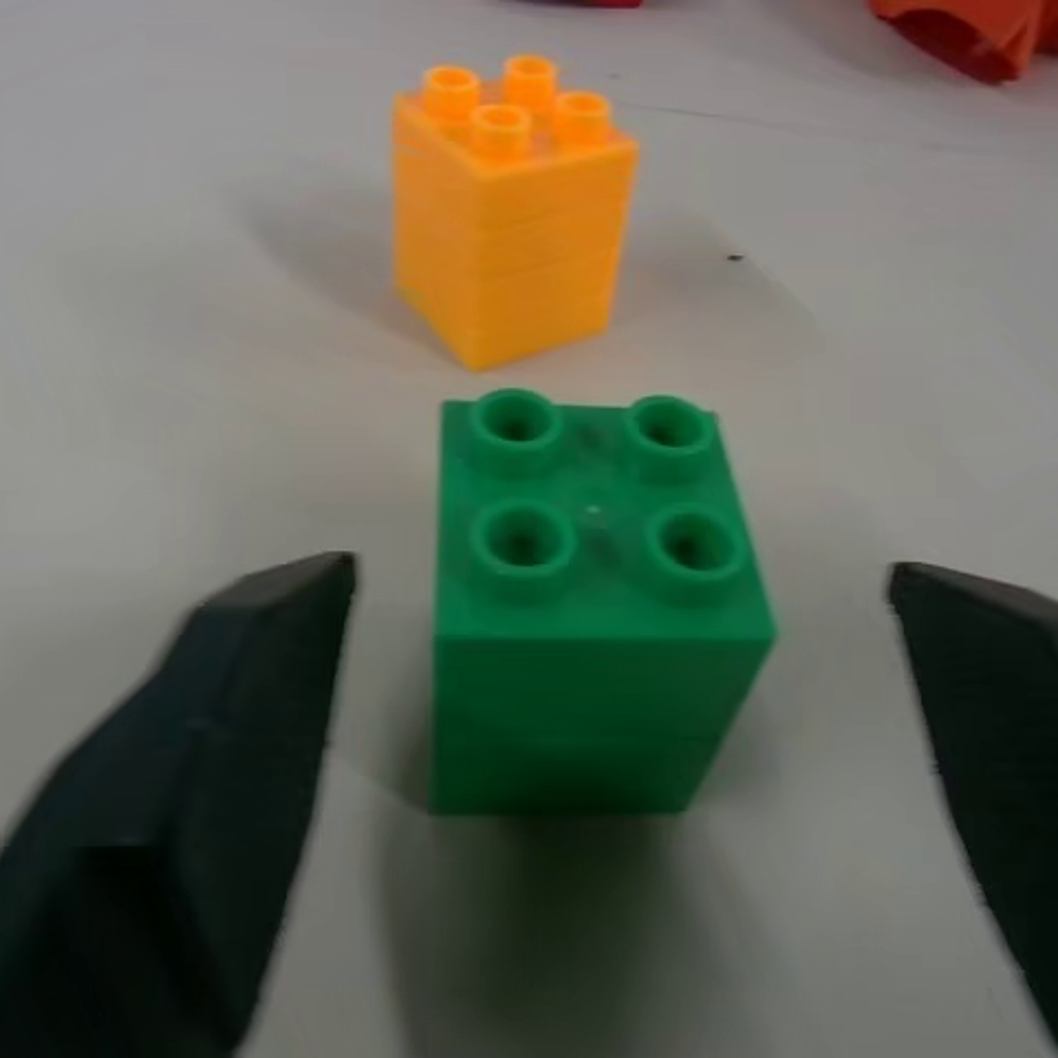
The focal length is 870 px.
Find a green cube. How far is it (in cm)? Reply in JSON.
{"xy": [605, 627], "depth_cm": 8.5}
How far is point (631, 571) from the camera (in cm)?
9.0
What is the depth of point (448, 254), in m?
0.160
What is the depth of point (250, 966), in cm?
6.9
